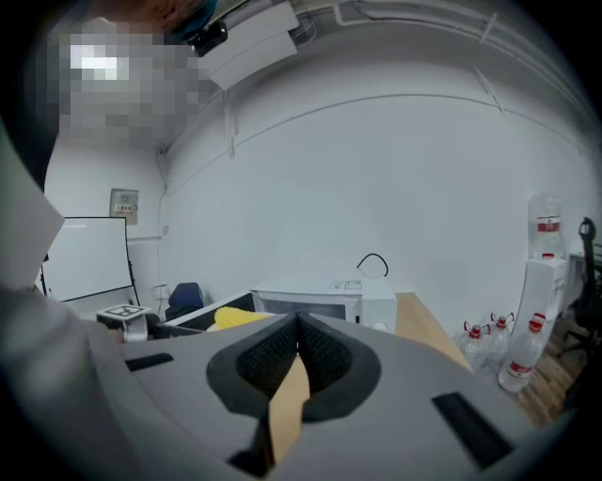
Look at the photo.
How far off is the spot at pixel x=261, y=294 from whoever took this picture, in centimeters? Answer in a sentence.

The estimated depth of the spot at pixel x=261, y=294 from the camera is 41.4 centimeters.

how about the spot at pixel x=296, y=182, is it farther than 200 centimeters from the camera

no

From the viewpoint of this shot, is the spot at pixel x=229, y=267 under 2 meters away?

yes

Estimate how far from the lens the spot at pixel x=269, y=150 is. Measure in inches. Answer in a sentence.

The camera sees the spot at pixel x=269, y=150 at a depth of 38.7 inches.

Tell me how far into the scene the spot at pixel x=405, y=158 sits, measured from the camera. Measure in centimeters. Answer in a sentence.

The spot at pixel x=405, y=158 is at a depth of 66.8 centimeters.

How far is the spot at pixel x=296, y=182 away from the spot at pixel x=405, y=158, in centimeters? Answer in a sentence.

The distance separating the spot at pixel x=296, y=182 and the spot at pixel x=405, y=158 is roughly 71.1 centimeters.

